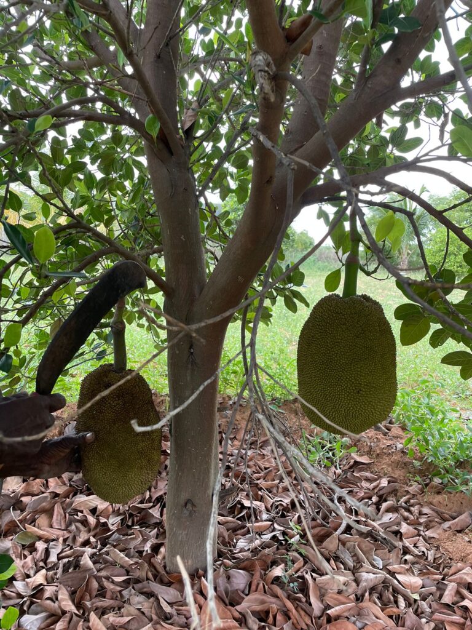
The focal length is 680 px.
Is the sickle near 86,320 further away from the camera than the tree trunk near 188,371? No.
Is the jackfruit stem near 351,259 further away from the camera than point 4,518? No.
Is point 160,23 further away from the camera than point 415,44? Yes.
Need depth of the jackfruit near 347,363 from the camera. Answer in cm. Around 170 cm.
